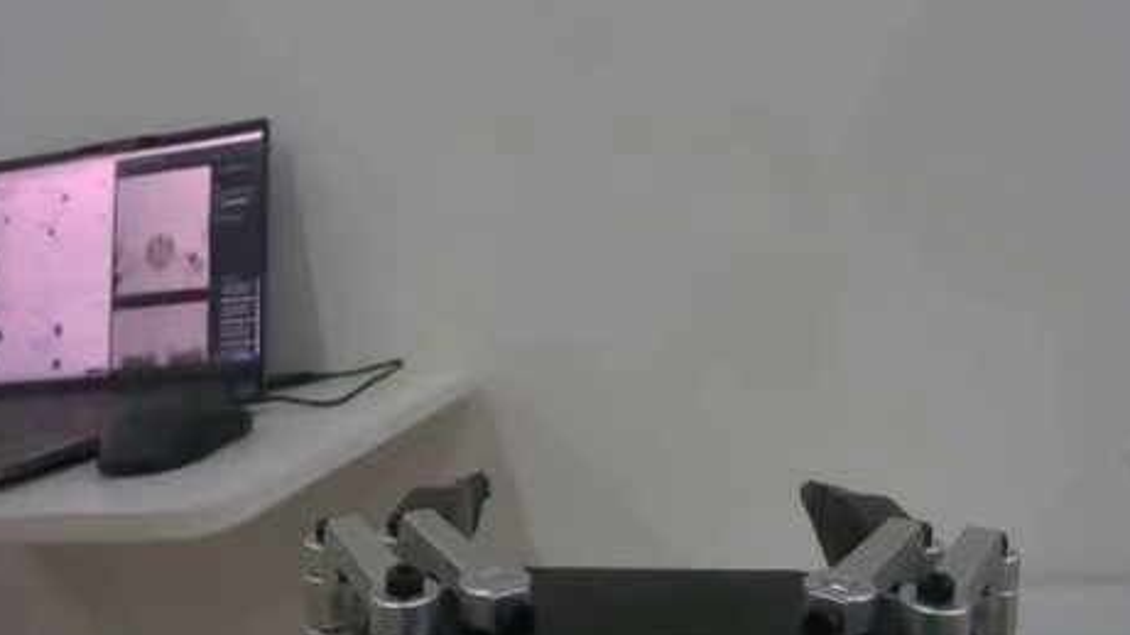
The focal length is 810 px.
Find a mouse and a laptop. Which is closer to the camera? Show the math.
Mouse: at (158, 437), depth ≈ 49.5 cm
Laptop: at (113, 273), depth ≈ 78.3 cm
Comparison: 49.5 < 78.3
Closer to the camera: mouse
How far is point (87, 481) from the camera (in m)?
0.485
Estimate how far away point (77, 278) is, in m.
0.794
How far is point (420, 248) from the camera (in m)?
0.749
